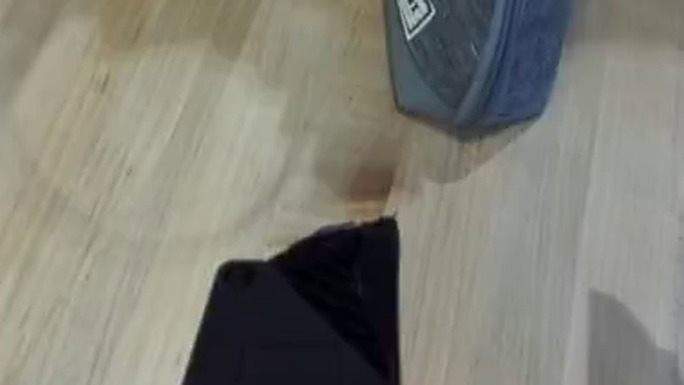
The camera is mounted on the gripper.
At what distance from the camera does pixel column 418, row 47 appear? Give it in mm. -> In this image, the depth of pixel column 418, row 47 is roughly 294 mm.
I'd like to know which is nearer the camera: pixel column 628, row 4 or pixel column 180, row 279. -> When pixel column 628, row 4 and pixel column 180, row 279 are compared by distance to the camera, the closer is pixel column 180, row 279.
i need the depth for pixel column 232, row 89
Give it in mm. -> Pixel column 232, row 89 has a depth from the camera of 327 mm.
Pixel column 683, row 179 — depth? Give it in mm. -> From where the picture was taken, pixel column 683, row 179 is about 310 mm away.
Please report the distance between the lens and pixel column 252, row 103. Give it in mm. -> Pixel column 252, row 103 appears at a camera distance of 324 mm.
